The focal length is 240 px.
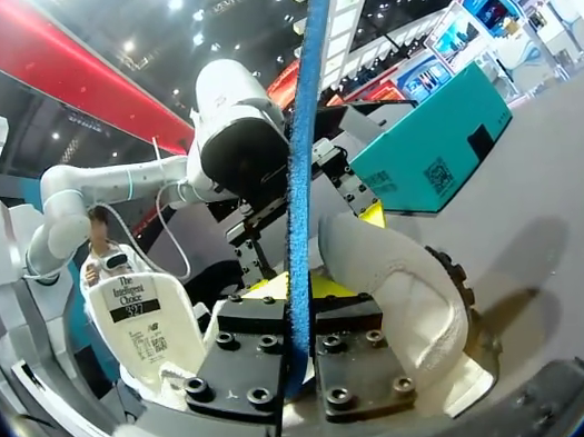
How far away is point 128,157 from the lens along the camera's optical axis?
5.447m

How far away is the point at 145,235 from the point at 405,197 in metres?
3.265

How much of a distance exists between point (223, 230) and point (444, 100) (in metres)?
2.653

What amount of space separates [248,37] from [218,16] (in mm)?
1083

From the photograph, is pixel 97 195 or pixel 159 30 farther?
pixel 159 30

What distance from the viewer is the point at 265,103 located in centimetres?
23.9

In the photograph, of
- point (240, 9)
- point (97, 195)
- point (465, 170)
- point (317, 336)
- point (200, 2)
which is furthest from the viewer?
point (240, 9)

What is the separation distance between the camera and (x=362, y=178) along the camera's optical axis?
0.513m

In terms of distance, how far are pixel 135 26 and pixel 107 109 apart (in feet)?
6.828

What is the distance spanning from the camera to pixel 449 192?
0.290 m

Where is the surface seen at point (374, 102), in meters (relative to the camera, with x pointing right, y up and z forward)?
(1.008, 1.393, 2.505)

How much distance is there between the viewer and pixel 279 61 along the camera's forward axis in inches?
230.45

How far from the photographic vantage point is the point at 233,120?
0.156 meters

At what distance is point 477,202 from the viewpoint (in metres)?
0.222

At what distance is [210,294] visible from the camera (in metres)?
2.620

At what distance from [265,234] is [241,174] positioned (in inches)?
2.33

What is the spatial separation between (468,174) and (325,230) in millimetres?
312

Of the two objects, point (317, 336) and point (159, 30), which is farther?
point (159, 30)

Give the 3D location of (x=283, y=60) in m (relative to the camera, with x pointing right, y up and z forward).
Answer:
(-0.304, 4.657, 5.877)

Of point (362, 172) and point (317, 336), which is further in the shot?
point (362, 172)

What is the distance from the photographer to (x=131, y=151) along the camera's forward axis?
17.661ft

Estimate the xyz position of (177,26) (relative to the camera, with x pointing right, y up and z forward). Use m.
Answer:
(-2.599, 4.074, 3.402)

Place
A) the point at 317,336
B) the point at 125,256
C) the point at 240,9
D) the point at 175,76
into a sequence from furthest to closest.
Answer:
the point at 175,76, the point at 240,9, the point at 125,256, the point at 317,336
